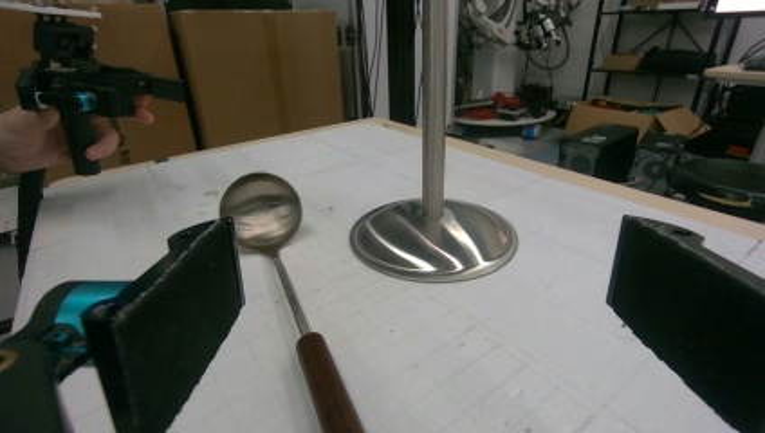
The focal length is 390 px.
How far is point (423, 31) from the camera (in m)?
0.287
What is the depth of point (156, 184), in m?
0.497
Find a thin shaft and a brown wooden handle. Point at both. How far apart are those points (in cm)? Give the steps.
Thin shaft: pixel (287, 287), depth ≈ 27.5 cm
Brown wooden handle: pixel (332, 405), depth ≈ 17.5 cm
Difference in the image plane ≈ 5.6 cm
Depth difference = 27.5 − 17.5 = 10.0 cm
Straight-line distance = √(difference in the image plane² + depth difference²) = √(5.6² + 10.0²) = 11.5 cm
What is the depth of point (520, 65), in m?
3.317
